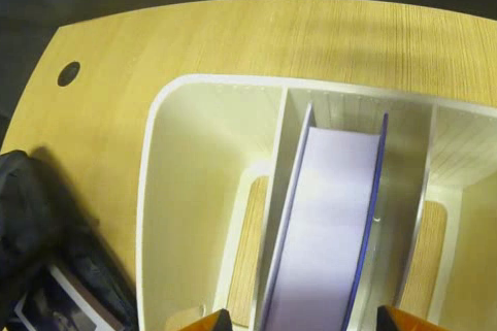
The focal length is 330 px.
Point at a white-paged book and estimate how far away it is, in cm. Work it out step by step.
Position in the image: (319, 252)
Endpoints: (270, 272), (356, 292)
Size in pixels = √((356 − 270)² + (292 − 272)²) = 88 px
Real size ≈ 2.9 cm
Depth = focal length × real size ÷ size in pixels = 330 × 2.9 ÷ 88 = 10.9 cm
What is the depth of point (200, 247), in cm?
28.7
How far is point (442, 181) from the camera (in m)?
0.289
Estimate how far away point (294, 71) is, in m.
0.372
